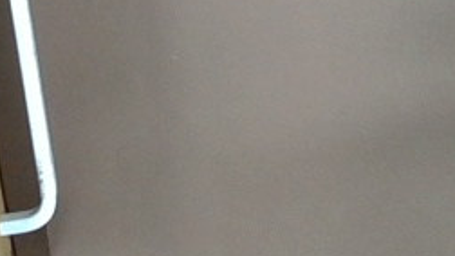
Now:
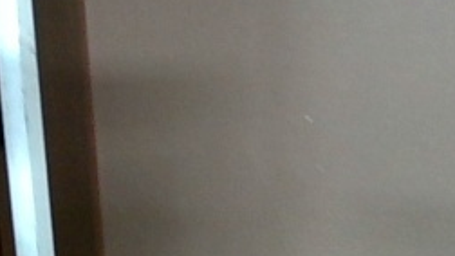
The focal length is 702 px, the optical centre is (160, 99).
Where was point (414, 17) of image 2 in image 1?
out of view
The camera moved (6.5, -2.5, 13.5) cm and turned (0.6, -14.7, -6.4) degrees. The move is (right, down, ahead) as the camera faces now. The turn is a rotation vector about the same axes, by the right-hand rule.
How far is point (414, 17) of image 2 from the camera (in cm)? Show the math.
Match in image 1: out of view, so can't triangulate
Estimated depth ≈ 31.3 cm
